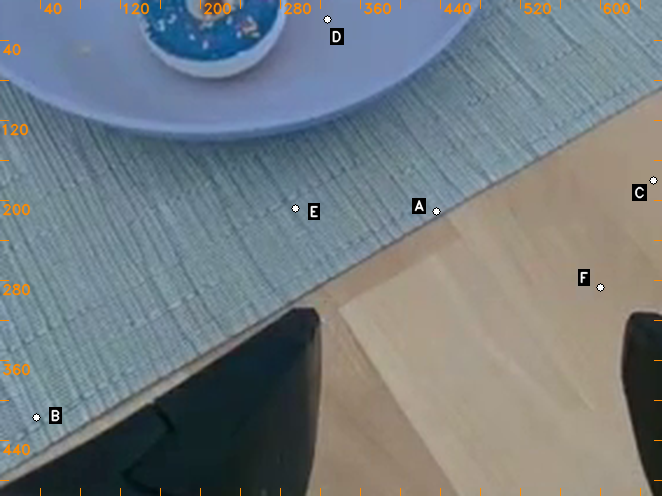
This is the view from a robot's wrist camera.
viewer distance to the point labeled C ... 0.250 m
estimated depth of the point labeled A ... 0.246 m
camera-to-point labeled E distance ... 0.248 m
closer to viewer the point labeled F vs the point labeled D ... The point labeled F
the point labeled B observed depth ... 0.218 m
